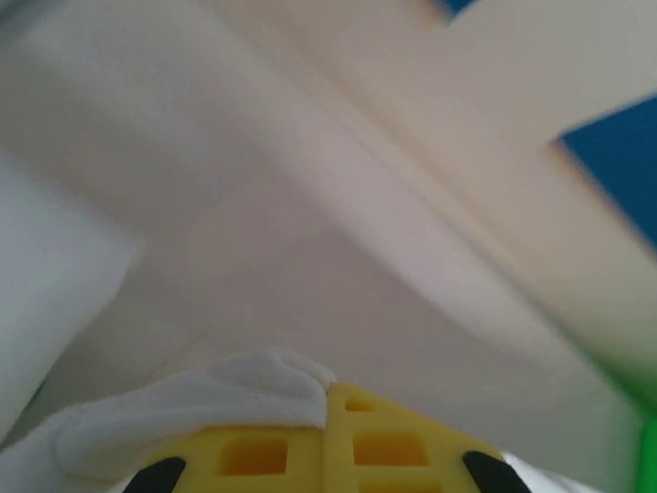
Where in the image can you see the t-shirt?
[237,392]

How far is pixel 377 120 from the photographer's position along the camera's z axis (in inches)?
16.30

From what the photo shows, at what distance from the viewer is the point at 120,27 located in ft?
1.033

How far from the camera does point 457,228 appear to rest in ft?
1.533

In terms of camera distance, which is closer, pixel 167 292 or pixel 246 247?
pixel 167 292

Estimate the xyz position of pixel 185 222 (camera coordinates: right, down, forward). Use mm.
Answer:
(-101, -17, 313)

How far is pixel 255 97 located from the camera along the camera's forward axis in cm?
36.6

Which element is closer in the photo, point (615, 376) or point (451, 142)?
point (451, 142)

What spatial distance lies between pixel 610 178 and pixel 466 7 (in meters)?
0.182

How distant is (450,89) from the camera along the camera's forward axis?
0.358m

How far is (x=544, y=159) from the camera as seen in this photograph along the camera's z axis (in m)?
0.376

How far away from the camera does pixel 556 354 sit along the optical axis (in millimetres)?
516

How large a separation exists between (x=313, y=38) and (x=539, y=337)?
0.394 meters

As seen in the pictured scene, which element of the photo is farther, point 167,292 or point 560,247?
point 560,247

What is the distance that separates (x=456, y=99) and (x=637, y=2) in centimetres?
12.9

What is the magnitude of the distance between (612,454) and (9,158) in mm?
666

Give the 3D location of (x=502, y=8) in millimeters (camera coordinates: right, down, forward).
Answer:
(115, -157, 293)

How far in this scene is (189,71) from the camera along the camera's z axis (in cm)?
33.8
